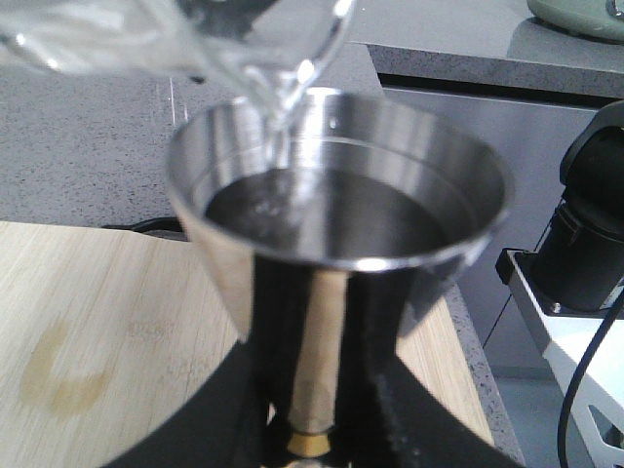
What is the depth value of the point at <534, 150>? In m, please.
about 0.82 m
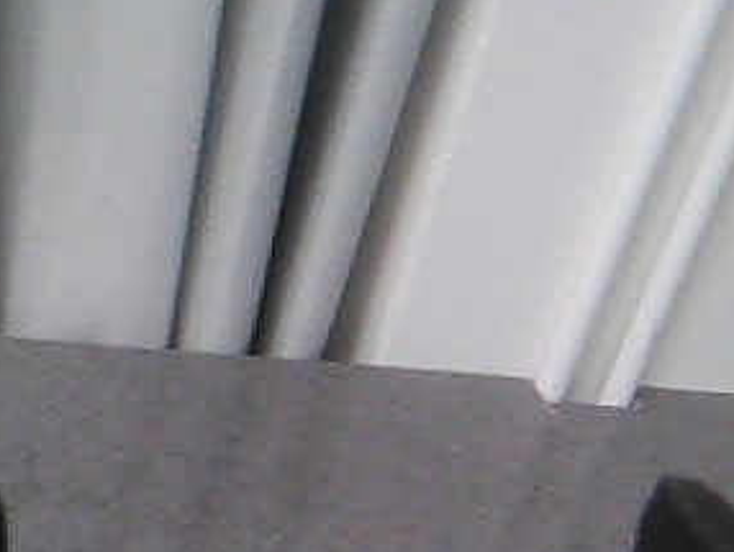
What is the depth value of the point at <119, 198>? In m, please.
about 0.69 m
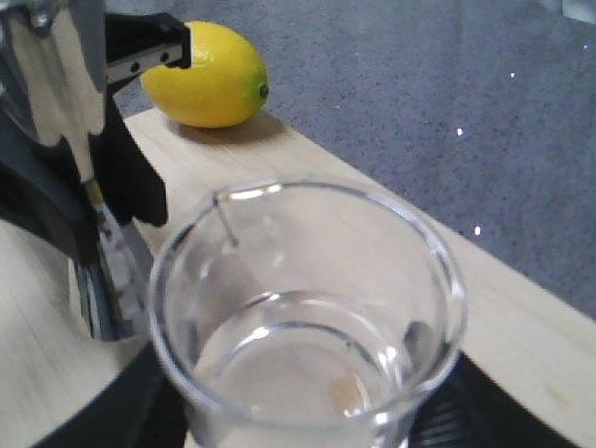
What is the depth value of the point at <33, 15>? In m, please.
about 0.13 m
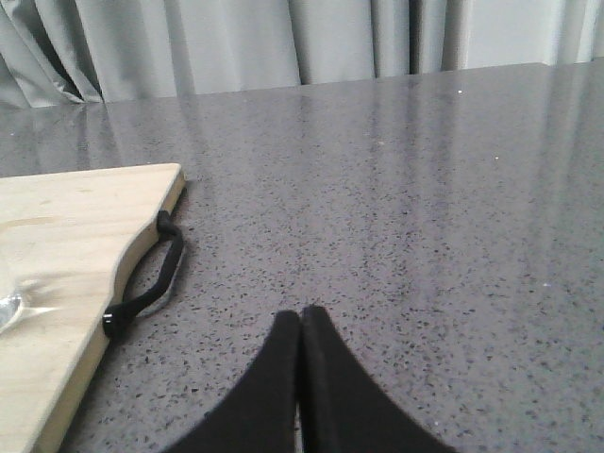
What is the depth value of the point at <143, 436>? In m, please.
about 0.18 m
